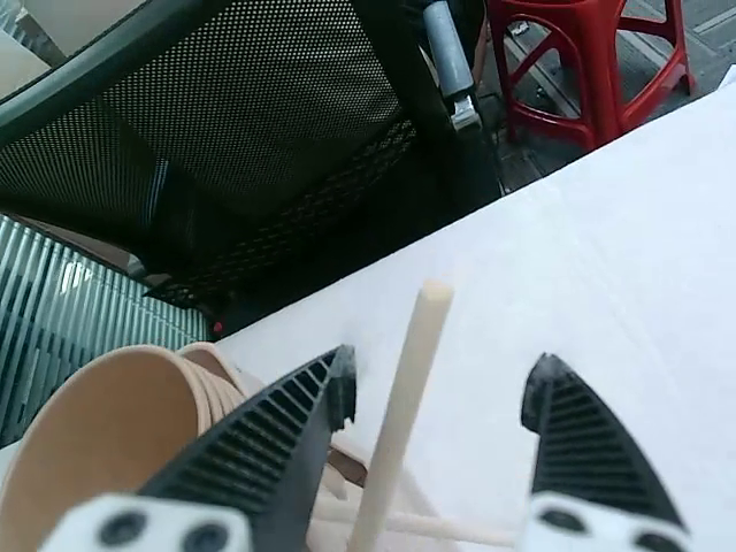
1. Say the depth of the red stool seen at (585, 56). Use cm. Round it. Return JSON.
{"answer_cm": 79}
2. distance from the point at (359, 426) to the point at (109, 107) in cm? Round it. Return JSON.
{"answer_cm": 29}
3. What is the range offset of the point at (346, 125) behind the point at (704, 388) in cm? Round it. Return JSON.
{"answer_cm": 24}
4. Could you figure out which of the paper cups seen at (104, 443) and the point at (109, 107) is farther away? Return JSON.
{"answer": "point at (109, 107)"}
5. Say the depth of the point at (105, 412). Use cm. Round it. Return JSON.
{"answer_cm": 18}
6. Give an estimate of the distance between the paper cups seen at (104, 443) and the point at (447, 386). Use cm. Round it. Return JSON.
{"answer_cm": 19}
